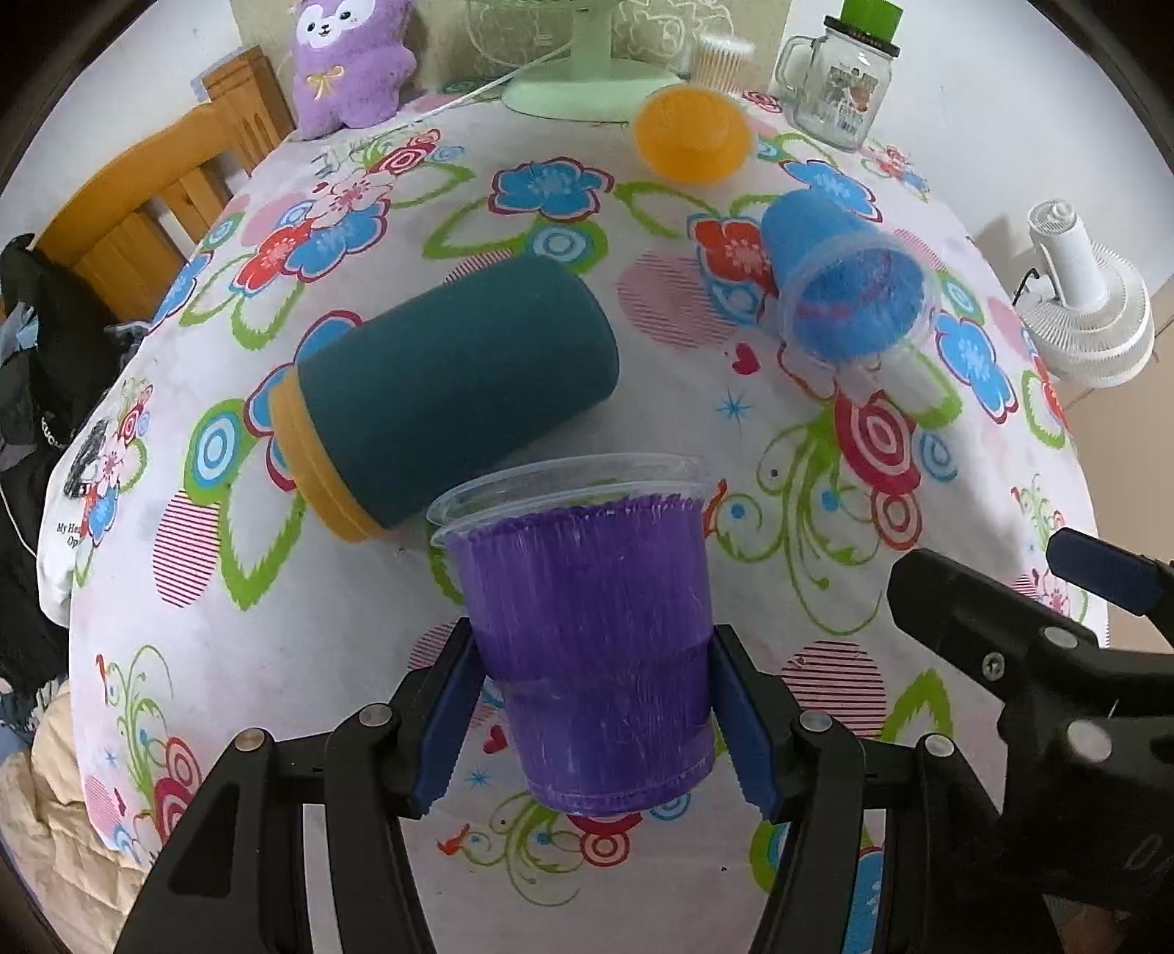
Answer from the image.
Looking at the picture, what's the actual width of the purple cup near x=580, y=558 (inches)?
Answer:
Side to side, the width of the purple cup near x=580, y=558 is about 2.1in.
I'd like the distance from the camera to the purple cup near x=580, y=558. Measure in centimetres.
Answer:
Measured from the camera, the purple cup near x=580, y=558 is 8.9cm away.
